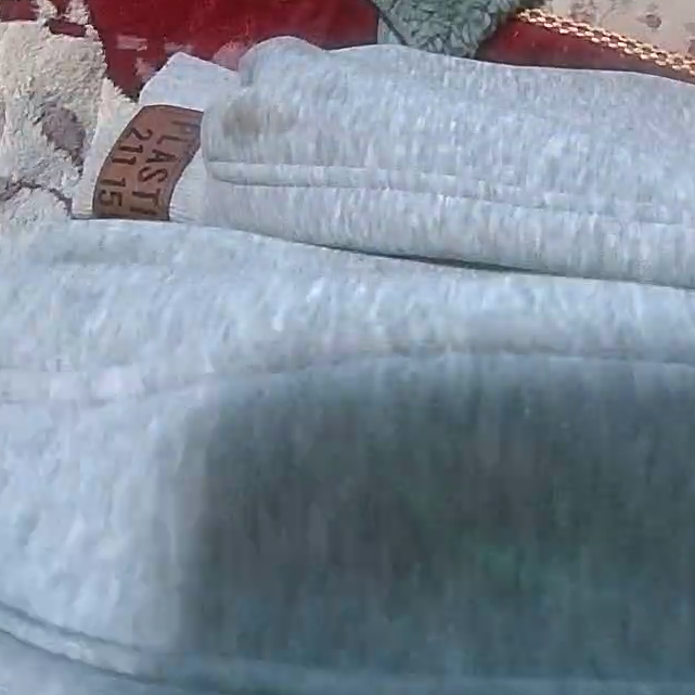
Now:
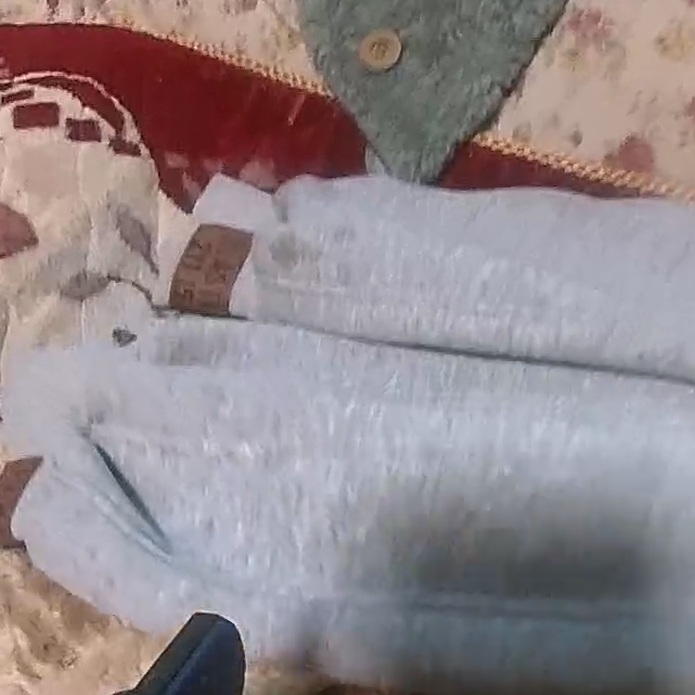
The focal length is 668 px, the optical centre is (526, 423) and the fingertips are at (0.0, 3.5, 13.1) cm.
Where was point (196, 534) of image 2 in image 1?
[8, 539]
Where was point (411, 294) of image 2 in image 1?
[433, 177]
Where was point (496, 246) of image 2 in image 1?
[565, 120]
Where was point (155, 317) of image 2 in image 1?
[58, 224]
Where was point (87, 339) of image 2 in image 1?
out of view
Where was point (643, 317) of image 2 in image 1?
out of view
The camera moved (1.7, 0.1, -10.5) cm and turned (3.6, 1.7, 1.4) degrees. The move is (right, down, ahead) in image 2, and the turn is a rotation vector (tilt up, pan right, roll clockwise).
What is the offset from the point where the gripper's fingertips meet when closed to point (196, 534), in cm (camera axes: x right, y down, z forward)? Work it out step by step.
Match in image 1: (8, 539)
Lens distortion: too large to triangulate
Depth by eye ≈ 18.5 cm
Right of the camera ≈ -10.1 cm
Down from the camera ≈ 3.4 cm
Offset = (right, down, depth) - fingertips = (-10.1, 3.4, 18.5) - (0.0, 3.5, 13.1) = (-10.1, -0.1, 5.4) cm
Between the fingers? no
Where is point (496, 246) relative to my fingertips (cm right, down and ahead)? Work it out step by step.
Match in image 1: (565, 120)
Lens distortion: too large to triangulate
Depth by eye ≈ 29.0 cm
Right of the camera ≈ -1.3 cm
Down from the camera ≈ -7.9 cm
Offset = (right, down, depth) - fingertips = (-1.3, -7.9, 29.0) - (0.0, 3.5, 13.1) = (-1.3, -11.4, 15.9) cm
Between the fingers? no
